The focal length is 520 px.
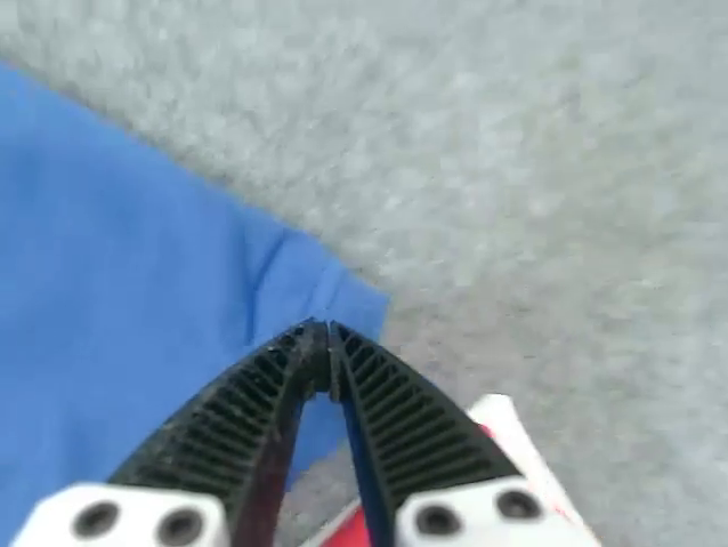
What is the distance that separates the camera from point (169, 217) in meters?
0.16

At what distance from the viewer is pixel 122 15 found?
0.15m

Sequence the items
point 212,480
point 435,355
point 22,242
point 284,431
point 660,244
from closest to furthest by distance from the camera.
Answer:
point 212,480, point 284,431, point 22,242, point 435,355, point 660,244

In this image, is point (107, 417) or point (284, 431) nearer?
point (284, 431)

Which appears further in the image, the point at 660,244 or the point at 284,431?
the point at 660,244

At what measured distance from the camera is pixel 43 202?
5.89 inches

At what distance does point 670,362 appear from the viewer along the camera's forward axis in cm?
22.3

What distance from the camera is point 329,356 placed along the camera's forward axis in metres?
0.13

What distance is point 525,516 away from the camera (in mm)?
78

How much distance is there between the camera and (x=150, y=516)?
7.2 cm

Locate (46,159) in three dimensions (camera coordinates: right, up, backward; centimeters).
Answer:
(-9.1, 3.3, -14.8)

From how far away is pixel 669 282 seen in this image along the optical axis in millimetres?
217

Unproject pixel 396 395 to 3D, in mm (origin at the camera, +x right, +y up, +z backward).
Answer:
(7, -24, -104)

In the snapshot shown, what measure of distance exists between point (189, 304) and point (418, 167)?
89mm

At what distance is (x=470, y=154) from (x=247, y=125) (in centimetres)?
7.8

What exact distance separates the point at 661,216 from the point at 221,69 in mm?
177

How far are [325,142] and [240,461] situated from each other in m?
0.11

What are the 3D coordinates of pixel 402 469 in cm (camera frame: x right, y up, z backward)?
(0.6, -3.2, -8.6)

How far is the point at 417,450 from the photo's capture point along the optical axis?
0.293ft

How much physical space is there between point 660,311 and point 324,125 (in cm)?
15.8

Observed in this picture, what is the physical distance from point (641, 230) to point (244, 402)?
17.8cm

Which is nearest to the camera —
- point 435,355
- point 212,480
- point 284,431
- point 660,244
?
point 212,480

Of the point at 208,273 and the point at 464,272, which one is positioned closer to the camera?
the point at 208,273
